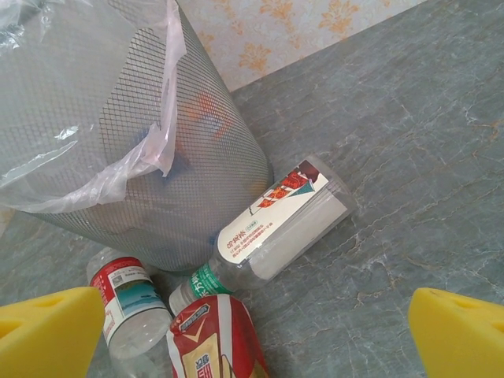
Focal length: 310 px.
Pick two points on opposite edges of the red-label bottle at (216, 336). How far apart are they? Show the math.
Real size ≈ 7.8 cm
Opposite edges: (167, 336), (257, 336)
Apparent size = 257 − 167 = 90 px
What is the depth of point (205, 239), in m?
0.313
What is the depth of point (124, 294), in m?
0.323
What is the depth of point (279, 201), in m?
0.281
